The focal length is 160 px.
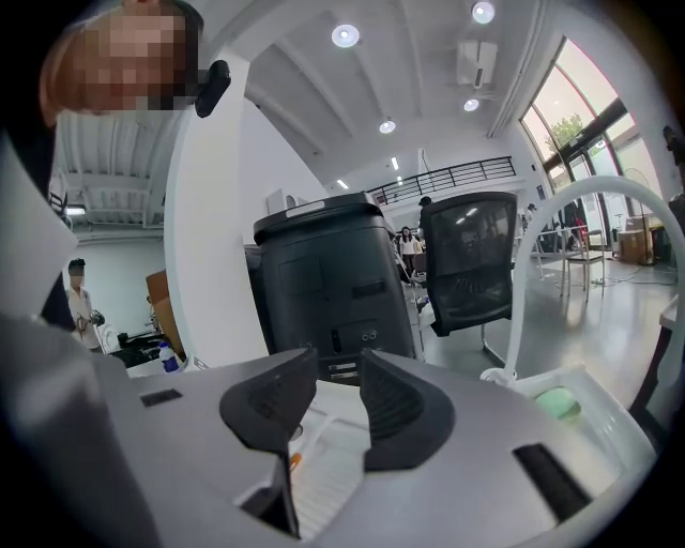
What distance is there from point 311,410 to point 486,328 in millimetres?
1334

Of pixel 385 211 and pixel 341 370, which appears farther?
pixel 385 211

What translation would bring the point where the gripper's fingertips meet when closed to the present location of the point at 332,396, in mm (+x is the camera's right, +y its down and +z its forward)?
(-18, 257, 231)

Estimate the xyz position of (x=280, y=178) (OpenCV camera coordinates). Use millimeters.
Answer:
(-924, -1391, 2155)

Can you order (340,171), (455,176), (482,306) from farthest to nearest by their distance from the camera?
(340,171)
(455,176)
(482,306)

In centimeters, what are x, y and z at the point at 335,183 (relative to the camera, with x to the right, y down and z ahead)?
(-27.5, -351.3, 605.9)

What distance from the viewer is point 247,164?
5.327 ft

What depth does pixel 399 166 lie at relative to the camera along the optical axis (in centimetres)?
523.3

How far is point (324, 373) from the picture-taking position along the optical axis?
54.5 centimetres

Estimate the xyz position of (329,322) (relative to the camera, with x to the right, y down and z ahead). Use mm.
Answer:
(-46, 181, 544)

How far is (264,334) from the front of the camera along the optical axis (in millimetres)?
621

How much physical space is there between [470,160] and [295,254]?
6569 millimetres

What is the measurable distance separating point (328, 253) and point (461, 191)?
587.3 centimetres

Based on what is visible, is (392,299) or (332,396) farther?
(392,299)

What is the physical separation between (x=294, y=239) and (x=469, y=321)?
834 millimetres

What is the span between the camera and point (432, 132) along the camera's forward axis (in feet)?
13.05

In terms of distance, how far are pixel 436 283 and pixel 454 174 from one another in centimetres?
595.2

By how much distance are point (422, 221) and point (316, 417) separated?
2.405 ft

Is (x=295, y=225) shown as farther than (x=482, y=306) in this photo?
No

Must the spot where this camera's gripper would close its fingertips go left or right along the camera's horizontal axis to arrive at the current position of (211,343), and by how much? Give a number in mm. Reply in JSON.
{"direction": "left", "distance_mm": 371}

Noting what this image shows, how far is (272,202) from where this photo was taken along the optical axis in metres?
1.81

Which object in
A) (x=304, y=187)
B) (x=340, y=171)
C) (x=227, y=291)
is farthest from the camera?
(x=340, y=171)

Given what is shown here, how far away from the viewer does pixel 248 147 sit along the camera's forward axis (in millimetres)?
1650

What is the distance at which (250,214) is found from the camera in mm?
1600

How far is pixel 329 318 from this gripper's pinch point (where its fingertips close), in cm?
45.3

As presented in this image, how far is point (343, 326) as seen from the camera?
0.54 m

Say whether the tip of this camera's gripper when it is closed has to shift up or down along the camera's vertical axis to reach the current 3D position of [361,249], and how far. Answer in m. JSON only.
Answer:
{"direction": "up", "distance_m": 0.122}
